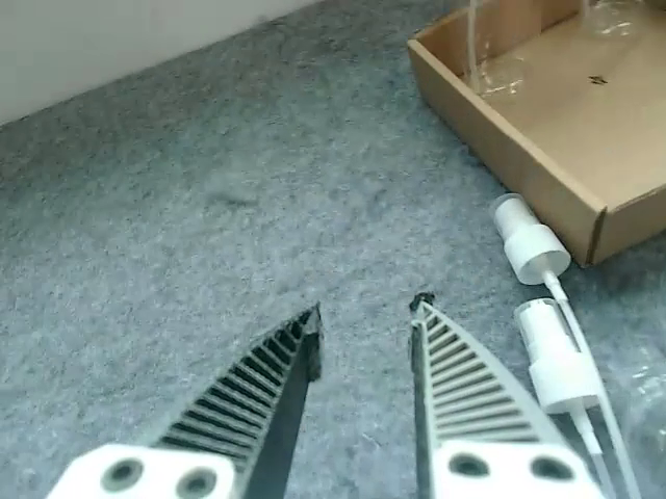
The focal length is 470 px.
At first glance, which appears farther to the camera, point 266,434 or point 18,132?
point 18,132

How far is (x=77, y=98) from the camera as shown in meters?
0.417

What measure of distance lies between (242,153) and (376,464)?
0.698 ft

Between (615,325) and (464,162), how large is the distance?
0.370ft

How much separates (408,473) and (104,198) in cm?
27.2

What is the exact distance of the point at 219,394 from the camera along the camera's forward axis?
0.321ft

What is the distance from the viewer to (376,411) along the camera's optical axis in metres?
0.204

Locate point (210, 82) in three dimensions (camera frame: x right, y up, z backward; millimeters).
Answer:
(-96, 131, -373)

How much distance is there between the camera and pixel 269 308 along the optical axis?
0.812 feet

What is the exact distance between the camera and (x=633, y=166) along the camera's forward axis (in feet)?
0.755

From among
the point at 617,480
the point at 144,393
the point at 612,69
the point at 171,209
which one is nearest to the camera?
the point at 617,480

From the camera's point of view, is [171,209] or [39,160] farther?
[39,160]

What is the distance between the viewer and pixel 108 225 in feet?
1.044

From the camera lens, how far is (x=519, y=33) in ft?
0.947

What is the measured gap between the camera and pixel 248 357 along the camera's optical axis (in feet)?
0.362

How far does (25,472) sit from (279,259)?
0.167 m

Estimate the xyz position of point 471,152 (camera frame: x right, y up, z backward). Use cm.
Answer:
(7.9, 5.4, -26.5)

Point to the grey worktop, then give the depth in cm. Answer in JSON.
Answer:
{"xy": [188, 208], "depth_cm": 30.5}
